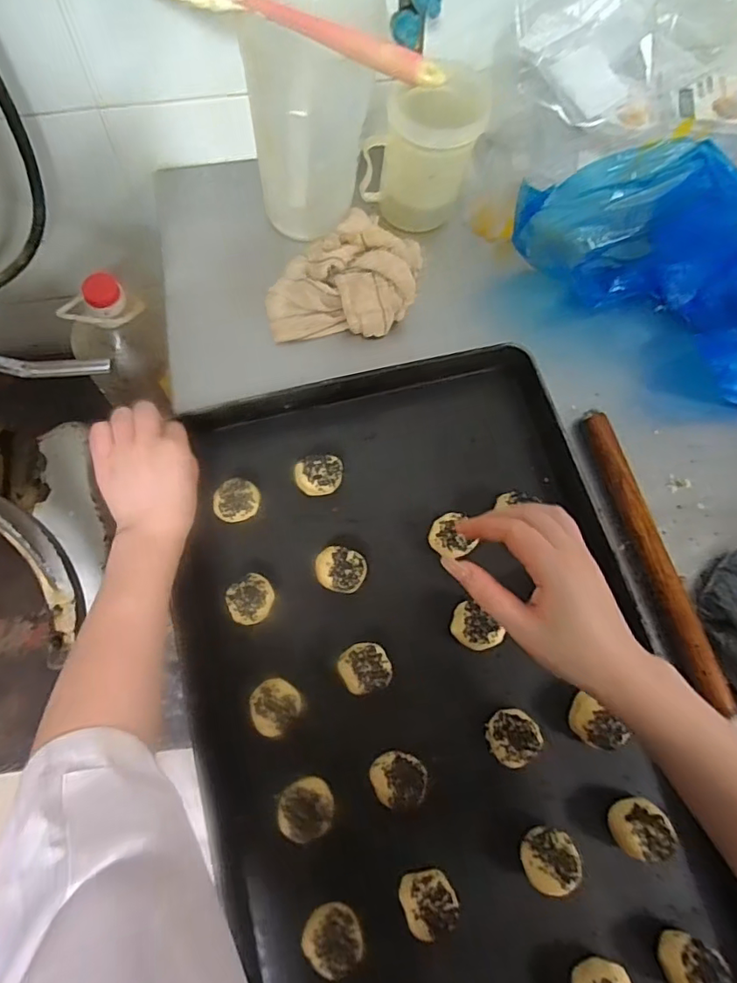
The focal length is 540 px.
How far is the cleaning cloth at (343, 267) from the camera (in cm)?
59.4
